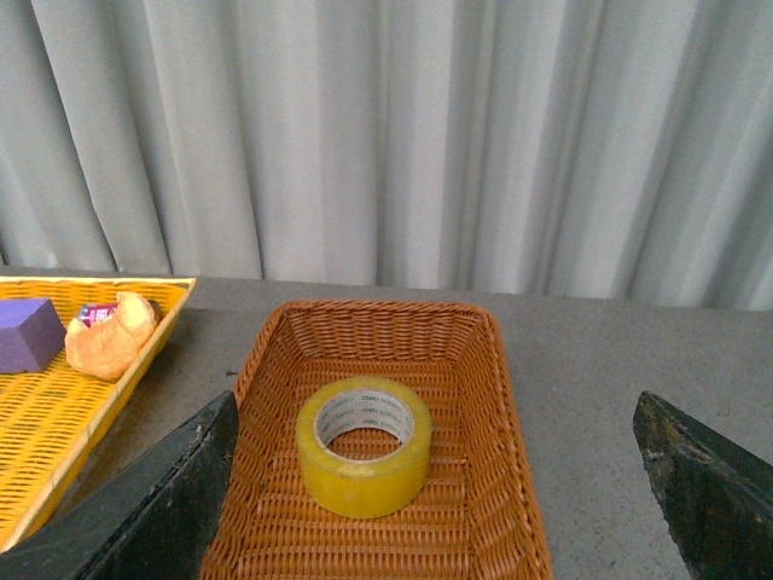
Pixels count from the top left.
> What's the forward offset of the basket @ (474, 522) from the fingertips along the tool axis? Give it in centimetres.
15.6 centimetres
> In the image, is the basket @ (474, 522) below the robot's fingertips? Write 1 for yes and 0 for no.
1
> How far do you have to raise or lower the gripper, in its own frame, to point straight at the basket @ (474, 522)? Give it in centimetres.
down 26.6 centimetres
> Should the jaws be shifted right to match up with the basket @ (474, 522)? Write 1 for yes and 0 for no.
1
